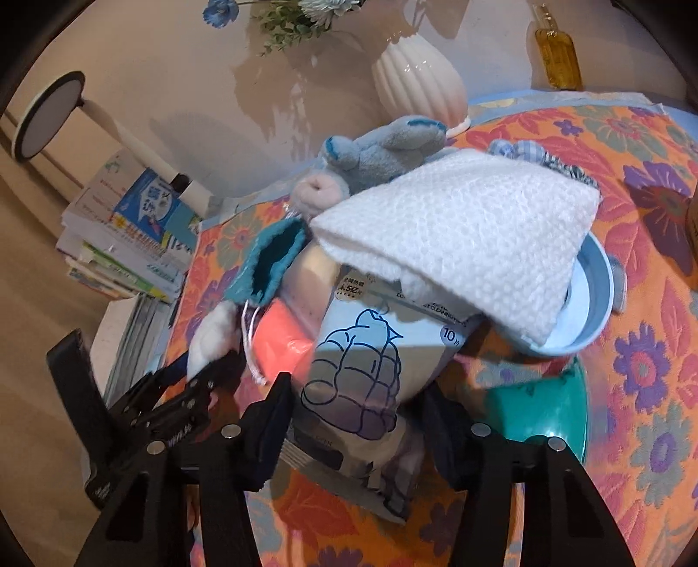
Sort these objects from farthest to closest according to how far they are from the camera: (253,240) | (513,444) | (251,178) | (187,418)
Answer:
(251,178)
(253,240)
(187,418)
(513,444)

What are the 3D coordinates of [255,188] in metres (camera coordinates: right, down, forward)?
(-0.180, -0.224, 0.442)

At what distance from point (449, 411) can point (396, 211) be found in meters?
0.075

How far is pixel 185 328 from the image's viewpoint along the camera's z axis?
327 millimetres

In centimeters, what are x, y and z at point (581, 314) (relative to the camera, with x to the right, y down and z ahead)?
(10.9, 0.3, 9.3)

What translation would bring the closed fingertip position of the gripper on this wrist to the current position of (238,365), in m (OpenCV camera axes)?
(-0.095, 0.011, 0.076)

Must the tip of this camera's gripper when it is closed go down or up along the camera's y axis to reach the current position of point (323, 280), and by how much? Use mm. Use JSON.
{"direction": "up", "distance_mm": 54}

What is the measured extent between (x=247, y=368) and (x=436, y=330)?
0.576 feet

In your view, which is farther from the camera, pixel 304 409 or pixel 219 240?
pixel 219 240

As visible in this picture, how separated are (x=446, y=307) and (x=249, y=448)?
0.277 feet

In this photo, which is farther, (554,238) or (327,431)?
(327,431)

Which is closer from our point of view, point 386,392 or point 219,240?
point 386,392

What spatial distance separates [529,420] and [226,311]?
22.2 centimetres

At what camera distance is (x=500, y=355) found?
121 mm

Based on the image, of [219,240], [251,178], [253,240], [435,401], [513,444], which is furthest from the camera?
[251,178]

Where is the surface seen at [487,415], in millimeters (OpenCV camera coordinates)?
(64, 50, 107)

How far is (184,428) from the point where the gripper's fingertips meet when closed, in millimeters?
115

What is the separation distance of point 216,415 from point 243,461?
180 mm

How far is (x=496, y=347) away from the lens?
4.88 inches

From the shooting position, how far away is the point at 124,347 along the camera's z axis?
13.86 inches

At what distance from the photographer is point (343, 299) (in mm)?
111

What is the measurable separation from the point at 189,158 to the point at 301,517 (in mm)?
548

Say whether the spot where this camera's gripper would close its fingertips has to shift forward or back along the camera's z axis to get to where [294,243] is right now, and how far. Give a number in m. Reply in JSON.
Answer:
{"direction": "forward", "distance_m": 0.077}

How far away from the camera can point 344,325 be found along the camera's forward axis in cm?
10.7

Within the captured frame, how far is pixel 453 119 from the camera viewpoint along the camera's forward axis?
201mm

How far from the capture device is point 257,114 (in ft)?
1.022

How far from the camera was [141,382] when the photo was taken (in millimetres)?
199
